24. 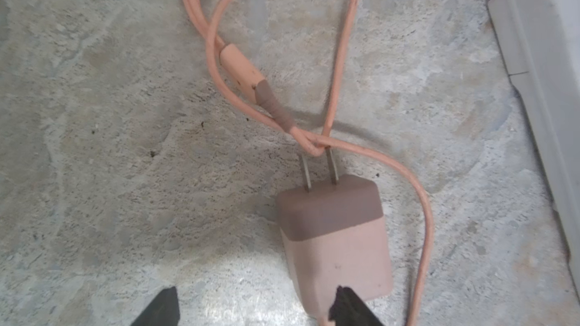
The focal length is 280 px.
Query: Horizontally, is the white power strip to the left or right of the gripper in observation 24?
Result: right
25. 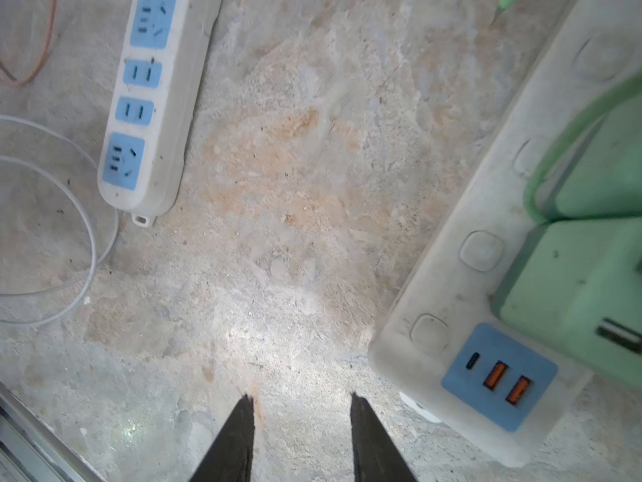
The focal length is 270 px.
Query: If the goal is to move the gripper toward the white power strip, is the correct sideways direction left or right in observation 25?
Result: left
